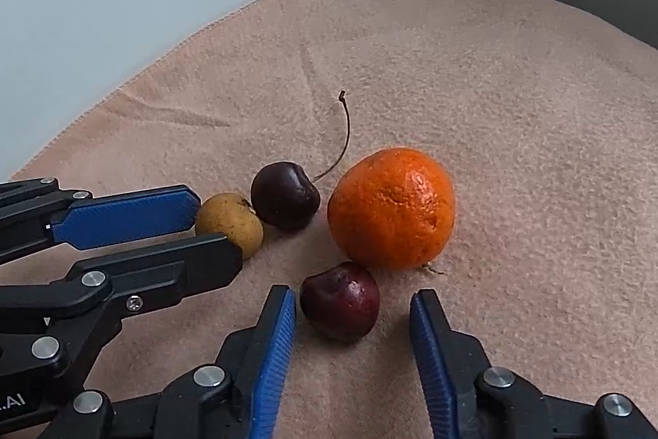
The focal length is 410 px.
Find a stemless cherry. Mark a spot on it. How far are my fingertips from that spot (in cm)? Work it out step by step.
Where the fingertips would meet: pixel (351, 308), depth ≈ 12.9 cm
Stemless cherry: pixel (340, 302), depth ≈ 11.4 cm
Ahead = object depth − fingertip depth = 11.4 − 12.9 = -1.5 cm
Right of the fingertips ≈ -0.3 cm
Down from the fingertips ≈ -0.6 cm
Total distance = √(ahead² + right² + down²) = √((-1.5)² + (-0.3)² + (-0.6)²) = 1.6 cm
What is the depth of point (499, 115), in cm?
16.3
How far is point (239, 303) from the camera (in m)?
0.137
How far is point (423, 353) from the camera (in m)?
0.098
